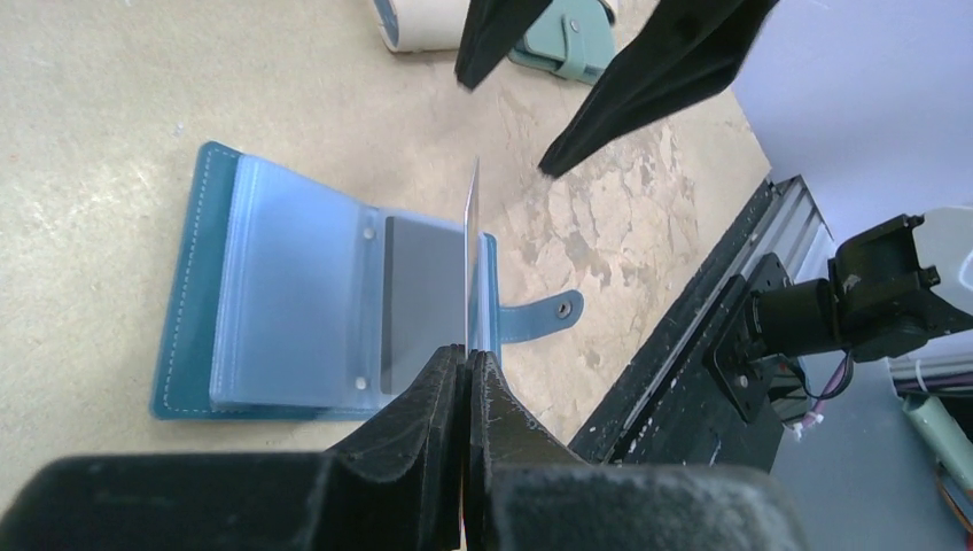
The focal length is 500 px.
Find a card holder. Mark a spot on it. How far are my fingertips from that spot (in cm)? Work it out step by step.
Where the fingertips would meet: pixel (468, 359), depth ~ 14.8 cm
Card holder: pixel (316, 301), depth ~ 20.5 cm
Ahead = object depth - fingertip depth = 20.5 - 14.8 = 5.7 cm
Right of the fingertips ~ -6.6 cm
Down from the fingertips ~ -1.5 cm
Straight-line distance = sqrt(ahead**2 + right**2 + down**2) = sqrt(5.7**2 + (-6.6)**2 + (-1.5)**2) = 8.8 cm
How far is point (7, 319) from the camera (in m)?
0.160
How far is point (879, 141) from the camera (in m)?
0.576
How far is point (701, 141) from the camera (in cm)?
51.0
